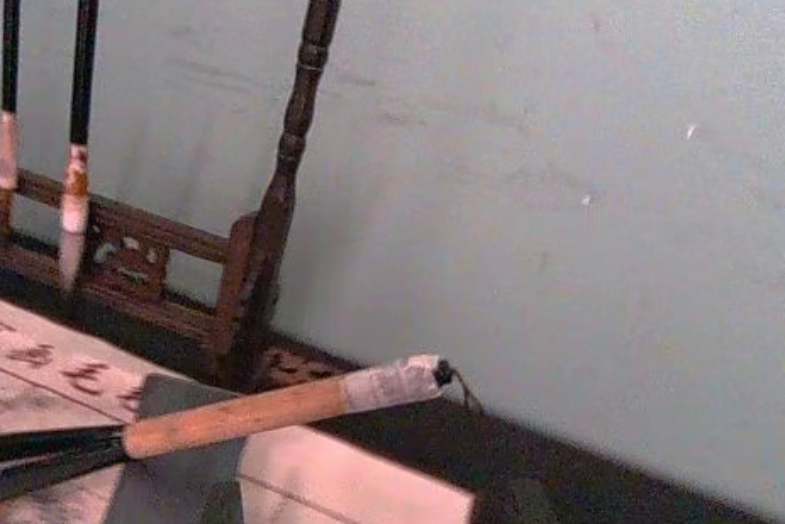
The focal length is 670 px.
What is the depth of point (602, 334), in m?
0.412
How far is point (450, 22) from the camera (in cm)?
37.0
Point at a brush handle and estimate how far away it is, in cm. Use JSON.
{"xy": [414, 379], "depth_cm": 21.7}
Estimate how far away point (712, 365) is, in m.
0.401
